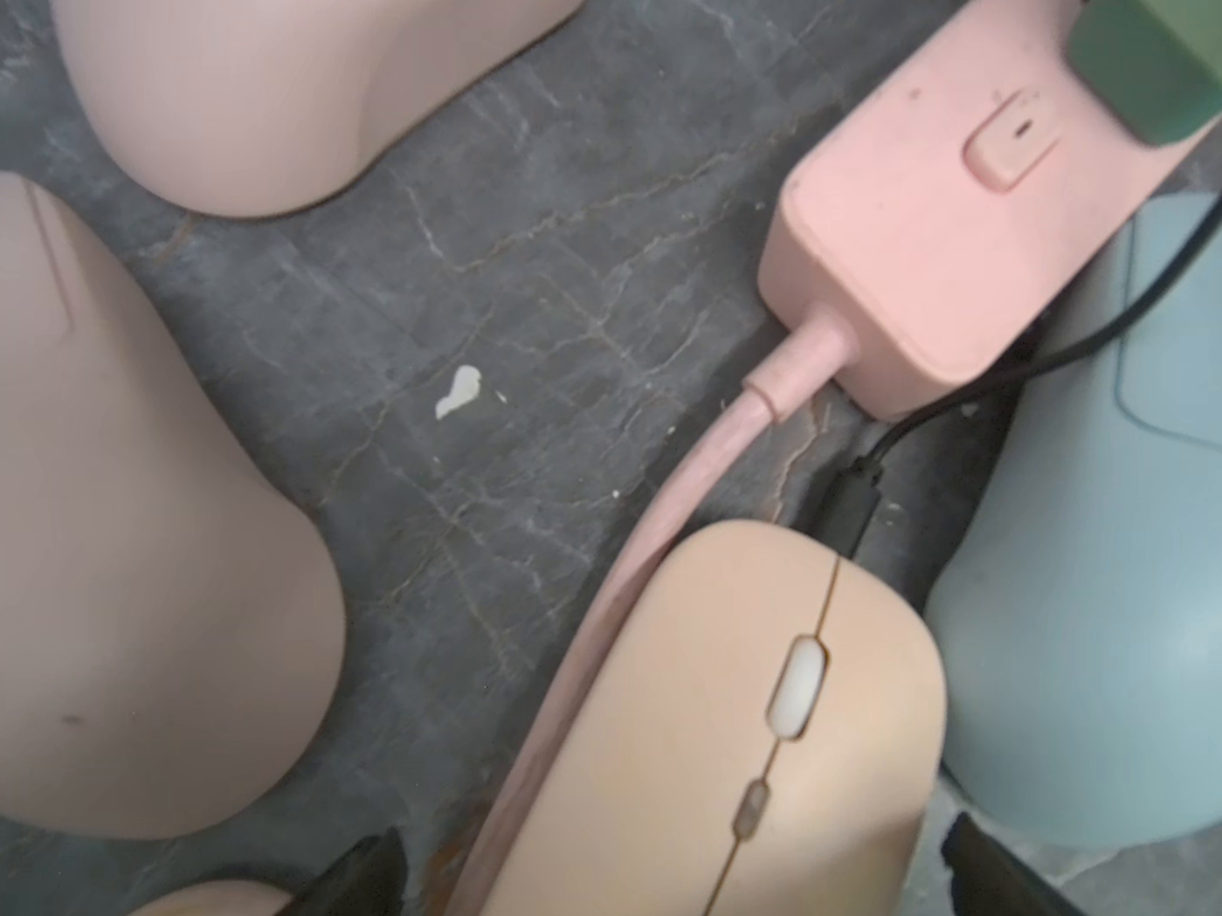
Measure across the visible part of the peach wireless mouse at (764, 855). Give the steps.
Real span ≈ 5.6 cm
Edges: (552, 767), (895, 910)
Span in the image = √((895 - 552)² + (910 - 767)²) = 372 px
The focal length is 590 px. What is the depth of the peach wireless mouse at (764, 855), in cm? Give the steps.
Distance from the camera = focal length × real span / span in the image = 590 × 5.6 / 372 = 8.9 cm
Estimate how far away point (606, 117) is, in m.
0.125
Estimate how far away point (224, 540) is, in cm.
9.0
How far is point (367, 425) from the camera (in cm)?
11.4
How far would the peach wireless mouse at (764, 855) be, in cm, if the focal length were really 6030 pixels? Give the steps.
Distance from the camera = focal length × real span / span in the image = 6030 × 5.6 / 372 = 90.8 cm
